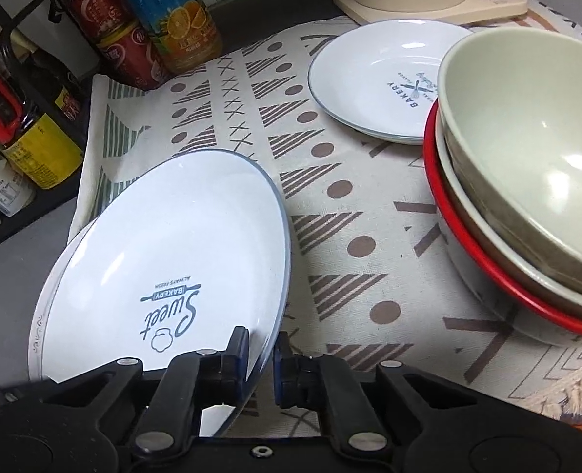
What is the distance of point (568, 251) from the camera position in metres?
0.08

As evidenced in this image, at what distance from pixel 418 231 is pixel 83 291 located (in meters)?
0.22

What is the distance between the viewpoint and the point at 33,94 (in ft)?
0.79

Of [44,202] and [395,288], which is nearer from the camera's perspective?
[395,288]

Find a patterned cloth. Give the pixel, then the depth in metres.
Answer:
(329, 200), 0.246 metres

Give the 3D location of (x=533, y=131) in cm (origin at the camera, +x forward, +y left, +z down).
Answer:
(17.2, -14.3, -6.2)

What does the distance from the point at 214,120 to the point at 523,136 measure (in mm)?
267

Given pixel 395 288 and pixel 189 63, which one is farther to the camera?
pixel 189 63

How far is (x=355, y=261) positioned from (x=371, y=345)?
0.05 m

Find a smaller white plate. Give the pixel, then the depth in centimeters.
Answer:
(377, 79), 29.5 centimeters

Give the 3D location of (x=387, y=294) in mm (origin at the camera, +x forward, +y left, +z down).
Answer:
(203, -56, 33)

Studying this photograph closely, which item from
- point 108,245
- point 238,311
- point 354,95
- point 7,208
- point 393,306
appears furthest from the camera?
point 7,208

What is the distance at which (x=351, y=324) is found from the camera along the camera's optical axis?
20.0cm

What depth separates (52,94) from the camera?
0.932 feet

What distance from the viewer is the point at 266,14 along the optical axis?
40.9 centimetres

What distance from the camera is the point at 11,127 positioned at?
0.27 m

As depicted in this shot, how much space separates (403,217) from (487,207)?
114 mm

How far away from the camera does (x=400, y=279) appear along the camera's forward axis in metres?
0.21

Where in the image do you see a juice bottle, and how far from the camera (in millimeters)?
(164,10), 326 millimeters

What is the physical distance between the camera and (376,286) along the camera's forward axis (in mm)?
208
